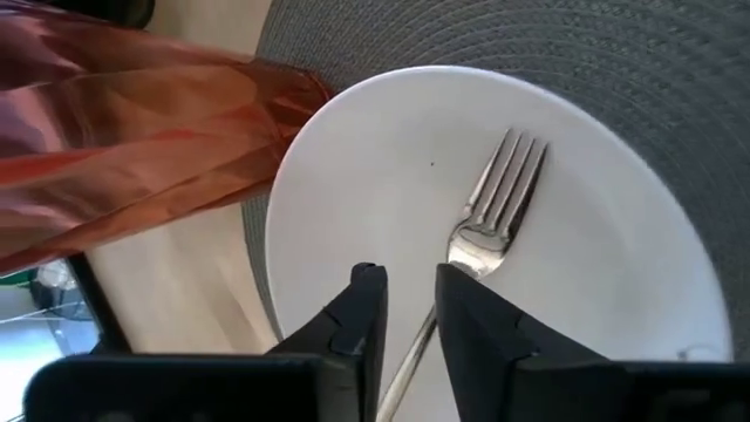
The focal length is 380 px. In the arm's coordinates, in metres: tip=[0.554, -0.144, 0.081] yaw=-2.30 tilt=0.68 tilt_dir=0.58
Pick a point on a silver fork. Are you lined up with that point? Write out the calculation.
Silver fork: at (483, 235)
Spot straight below the gripper: (498, 236)
Gap right in the picture ≈ -0.006 m
Gap up in the picture ≈ 0.000 m
Picture right, in the arm's axes = (cos(yaw), sin(yaw)) = (cos(-2.30), sin(-2.30)) = (-0.666, -0.746)
Picture up, in the arm's axes = (-sin(yaw), cos(yaw)) = (0.746, -0.666)
Move = gap right × picture right + gap up × picture up = -0.006 × (-0.666, -0.746) + 0.000 × (0.746, -0.666) = (0.004, 0.004) m
New position = tip + move = (0.554, -0.144) + (0.004, 0.004) = (0.558, -0.140) m
Length of the move = √(0.004² + 0.004²) = 0.006 m
Lined up (within 0.02 m)? 0.006 < 0.02, so yes
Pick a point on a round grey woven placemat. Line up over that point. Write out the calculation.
Round grey woven placemat: at (645, 59)
Spot straight below the gripper: (498, 236)
Gap right in the picture ≈ 0.044 m
Gap up in the picture ≈ 0.068 m
Picture right, in the arm's axes = (cos(yaw), sin(yaw)) = (cos(-2.30), sin(-2.30)) = (-0.666, -0.746)
Picture up, in the arm's axes = (-sin(yaw), cos(yaw)) = (0.746, -0.666)
Move = gap right × picture right + gap up × picture up = 0.044 × (-0.666, -0.746) + 0.068 × (0.746, -0.666) = (0.021, -0.078) m
New position = tip + move = (0.554, -0.144) + (0.021, -0.078) = (0.575, -0.222) m
Length of the move = √(0.021² + (-0.078)²) = 0.081 m
Lined up already (within 0.02 m)? 0.081 ≥ 0.02, so no
